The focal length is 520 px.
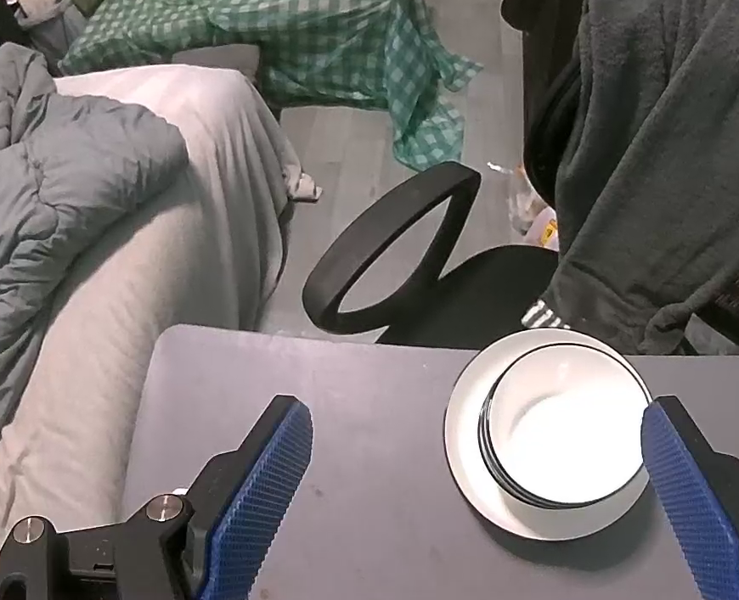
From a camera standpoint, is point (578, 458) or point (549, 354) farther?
point (549, 354)

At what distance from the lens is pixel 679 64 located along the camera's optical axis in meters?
0.407

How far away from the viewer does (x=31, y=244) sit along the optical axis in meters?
0.718

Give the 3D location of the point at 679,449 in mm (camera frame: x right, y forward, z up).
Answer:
(62, 91, -33)

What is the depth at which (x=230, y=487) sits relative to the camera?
3.69 inches

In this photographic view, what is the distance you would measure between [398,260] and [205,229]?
430 mm

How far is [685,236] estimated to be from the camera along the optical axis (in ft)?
1.680

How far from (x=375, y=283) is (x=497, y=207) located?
1.345ft

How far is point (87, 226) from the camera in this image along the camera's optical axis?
778mm

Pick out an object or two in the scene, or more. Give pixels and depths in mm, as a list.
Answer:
- dark grey garment (681, 148): 455 mm

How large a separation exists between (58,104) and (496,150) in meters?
1.166

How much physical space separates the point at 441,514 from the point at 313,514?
10.4 cm

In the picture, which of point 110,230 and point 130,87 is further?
point 130,87

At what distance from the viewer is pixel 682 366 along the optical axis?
41.2 centimetres

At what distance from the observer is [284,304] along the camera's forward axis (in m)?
1.249

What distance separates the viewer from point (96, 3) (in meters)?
1.406

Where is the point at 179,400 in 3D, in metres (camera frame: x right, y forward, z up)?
(-0.179, 0.457, -0.094)

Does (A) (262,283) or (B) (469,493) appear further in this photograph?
(A) (262,283)
